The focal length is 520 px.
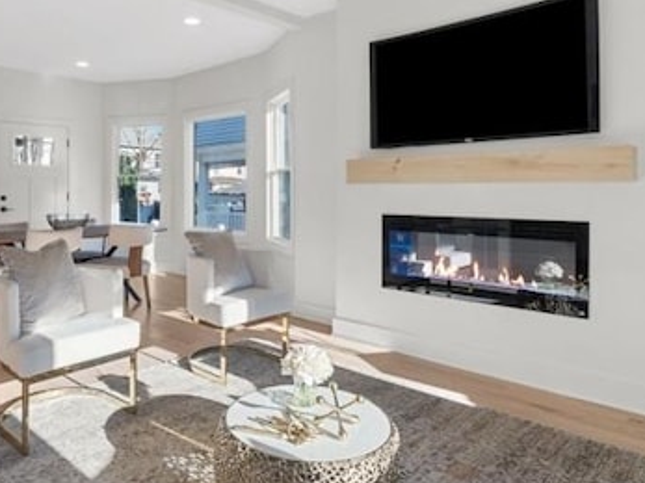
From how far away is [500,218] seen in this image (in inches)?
138

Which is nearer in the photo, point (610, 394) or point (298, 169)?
point (610, 394)

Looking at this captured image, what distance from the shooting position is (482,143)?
356 cm

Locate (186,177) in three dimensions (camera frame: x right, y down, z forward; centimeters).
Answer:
(-182, -85, 661)

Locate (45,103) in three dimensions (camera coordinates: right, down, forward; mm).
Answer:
(-3645, -1816, 6209)

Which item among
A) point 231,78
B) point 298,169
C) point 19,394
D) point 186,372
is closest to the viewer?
point 19,394

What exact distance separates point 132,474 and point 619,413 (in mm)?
2550

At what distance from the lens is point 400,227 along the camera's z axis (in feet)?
12.9

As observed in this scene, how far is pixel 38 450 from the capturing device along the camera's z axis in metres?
2.26

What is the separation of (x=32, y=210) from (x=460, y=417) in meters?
5.70

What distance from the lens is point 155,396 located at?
2946 mm

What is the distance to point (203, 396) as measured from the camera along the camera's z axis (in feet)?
9.85

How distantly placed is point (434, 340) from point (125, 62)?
4615 millimetres

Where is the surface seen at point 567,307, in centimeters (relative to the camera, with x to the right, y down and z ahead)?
(139, 37, 334)

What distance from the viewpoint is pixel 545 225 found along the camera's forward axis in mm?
3353

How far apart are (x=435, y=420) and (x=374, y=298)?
132 cm

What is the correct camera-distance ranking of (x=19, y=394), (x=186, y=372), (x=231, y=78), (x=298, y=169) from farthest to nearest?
(x=231, y=78)
(x=298, y=169)
(x=186, y=372)
(x=19, y=394)

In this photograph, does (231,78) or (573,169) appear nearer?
(573,169)

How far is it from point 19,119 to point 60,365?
4.90 m

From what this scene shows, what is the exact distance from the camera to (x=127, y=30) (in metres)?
4.60

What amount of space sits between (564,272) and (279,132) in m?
3.10

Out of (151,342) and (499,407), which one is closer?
(499,407)

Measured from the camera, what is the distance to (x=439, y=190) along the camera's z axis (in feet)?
12.2
